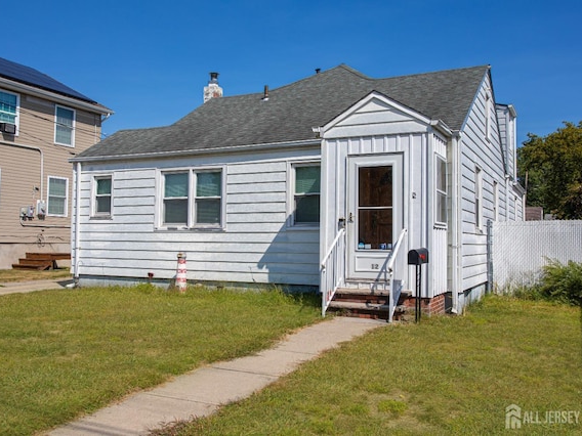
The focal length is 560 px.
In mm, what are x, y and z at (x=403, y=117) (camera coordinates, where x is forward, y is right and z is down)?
(8759, 1745, -1570)

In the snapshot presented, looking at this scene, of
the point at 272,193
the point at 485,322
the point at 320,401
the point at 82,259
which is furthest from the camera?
the point at 82,259

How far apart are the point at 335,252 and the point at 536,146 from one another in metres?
31.0

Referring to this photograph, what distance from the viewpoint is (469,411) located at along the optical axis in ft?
13.8

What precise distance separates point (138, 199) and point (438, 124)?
22.9 feet

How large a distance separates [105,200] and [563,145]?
30067mm

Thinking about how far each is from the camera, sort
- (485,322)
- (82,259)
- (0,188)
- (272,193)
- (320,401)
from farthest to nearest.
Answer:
(0,188)
(82,259)
(272,193)
(485,322)
(320,401)

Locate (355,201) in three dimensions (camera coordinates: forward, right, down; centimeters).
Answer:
(903, 103, -27)

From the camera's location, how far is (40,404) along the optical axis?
4.24 metres

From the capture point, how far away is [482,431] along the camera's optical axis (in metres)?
3.84

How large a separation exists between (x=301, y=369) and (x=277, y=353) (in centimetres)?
83

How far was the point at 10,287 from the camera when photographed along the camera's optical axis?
13.7m

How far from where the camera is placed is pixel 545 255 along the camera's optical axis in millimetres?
11886

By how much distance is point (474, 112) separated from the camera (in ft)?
35.9

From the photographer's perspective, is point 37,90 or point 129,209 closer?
point 129,209

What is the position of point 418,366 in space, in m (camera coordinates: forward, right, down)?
(5.49, 1.24, 1.45)

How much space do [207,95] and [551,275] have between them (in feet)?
35.6

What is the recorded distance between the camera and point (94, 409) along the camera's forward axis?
13.9 ft

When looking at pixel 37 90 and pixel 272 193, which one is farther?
pixel 37 90

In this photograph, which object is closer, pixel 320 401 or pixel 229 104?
pixel 320 401

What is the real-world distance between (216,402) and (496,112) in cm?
1233

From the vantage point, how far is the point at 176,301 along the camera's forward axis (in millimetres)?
10208

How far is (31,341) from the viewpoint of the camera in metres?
6.61
